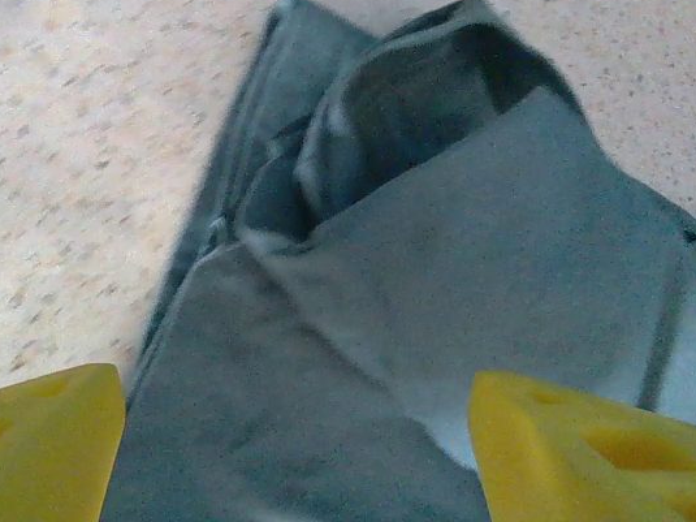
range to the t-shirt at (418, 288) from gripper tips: 6.9 cm
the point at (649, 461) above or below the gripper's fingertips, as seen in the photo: below
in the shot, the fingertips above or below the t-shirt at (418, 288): below
